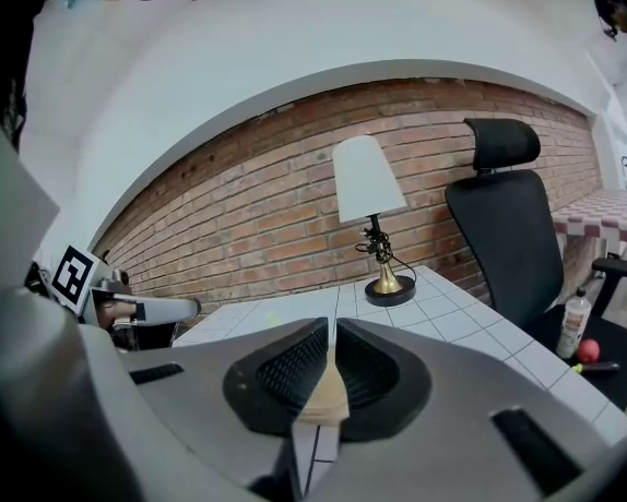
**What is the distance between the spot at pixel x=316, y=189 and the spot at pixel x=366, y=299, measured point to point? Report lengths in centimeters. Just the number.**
38.7

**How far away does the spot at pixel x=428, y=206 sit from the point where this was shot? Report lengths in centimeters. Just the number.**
47.6

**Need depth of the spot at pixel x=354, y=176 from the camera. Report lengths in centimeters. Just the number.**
31.0

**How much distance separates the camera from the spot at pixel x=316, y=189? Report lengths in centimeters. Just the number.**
54.1

